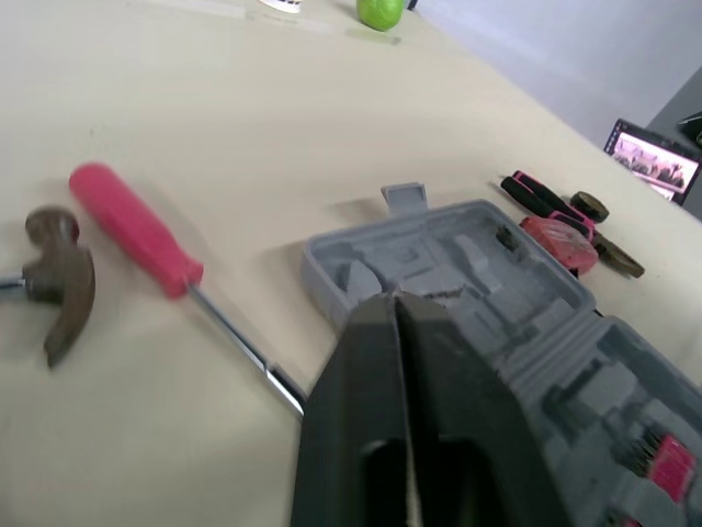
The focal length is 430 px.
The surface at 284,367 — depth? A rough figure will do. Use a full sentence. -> The surface at 284,367 has a depth from the camera of 18 centimeters.
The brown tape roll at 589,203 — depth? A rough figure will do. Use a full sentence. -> The brown tape roll at 589,203 has a depth from the camera of 44 centimeters.
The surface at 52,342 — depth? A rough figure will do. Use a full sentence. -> The surface at 52,342 has a depth from the camera of 15 centimeters.
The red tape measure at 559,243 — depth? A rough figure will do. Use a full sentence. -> The red tape measure at 559,243 has a depth from the camera of 35 centimeters.
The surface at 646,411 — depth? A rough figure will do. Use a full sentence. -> The surface at 646,411 has a depth from the camera of 24 centimeters.
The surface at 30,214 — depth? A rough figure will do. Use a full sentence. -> The surface at 30,214 has a depth from the camera of 17 centimeters.
